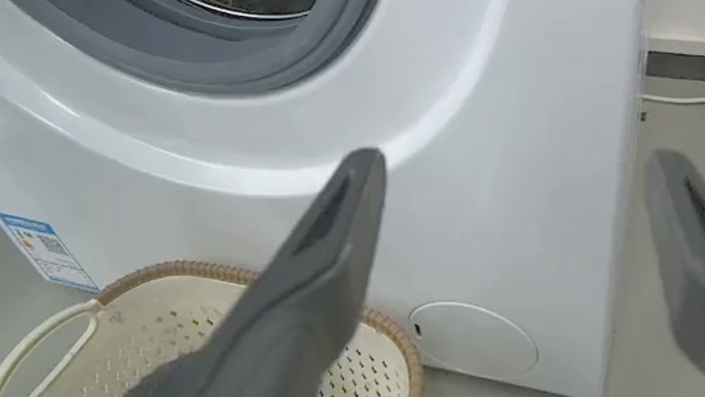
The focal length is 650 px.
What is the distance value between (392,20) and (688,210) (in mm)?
306

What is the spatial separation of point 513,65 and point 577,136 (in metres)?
0.06

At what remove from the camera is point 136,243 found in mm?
647

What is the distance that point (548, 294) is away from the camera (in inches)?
18.09

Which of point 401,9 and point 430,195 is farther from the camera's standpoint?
point 430,195

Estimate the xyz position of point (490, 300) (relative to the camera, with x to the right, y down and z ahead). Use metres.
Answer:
(0.105, 0.077, 0.491)

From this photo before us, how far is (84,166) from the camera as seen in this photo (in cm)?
58.8

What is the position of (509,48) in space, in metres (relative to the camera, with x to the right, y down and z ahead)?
(0.082, -0.080, 0.327)

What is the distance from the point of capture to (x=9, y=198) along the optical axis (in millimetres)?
683

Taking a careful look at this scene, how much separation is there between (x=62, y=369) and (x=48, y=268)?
22.5 centimetres

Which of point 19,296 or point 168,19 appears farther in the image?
point 19,296

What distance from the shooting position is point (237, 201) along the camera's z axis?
1.738 feet

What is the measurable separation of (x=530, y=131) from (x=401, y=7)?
10.3 cm

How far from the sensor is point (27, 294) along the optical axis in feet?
2.73

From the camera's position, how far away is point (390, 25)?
37.6 cm

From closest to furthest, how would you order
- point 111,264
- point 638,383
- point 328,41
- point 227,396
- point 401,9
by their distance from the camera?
point 227,396 < point 401,9 < point 328,41 < point 638,383 < point 111,264

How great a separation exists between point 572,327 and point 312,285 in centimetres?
43.7

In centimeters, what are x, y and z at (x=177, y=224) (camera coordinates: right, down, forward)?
(-14.3, 1.9, 59.3)

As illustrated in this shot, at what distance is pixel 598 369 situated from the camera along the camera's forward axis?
1.664 feet

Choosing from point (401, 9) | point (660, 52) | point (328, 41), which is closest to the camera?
point (401, 9)

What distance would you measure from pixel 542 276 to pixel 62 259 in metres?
0.51

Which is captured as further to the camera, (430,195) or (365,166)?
(430,195)

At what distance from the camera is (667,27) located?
812 mm
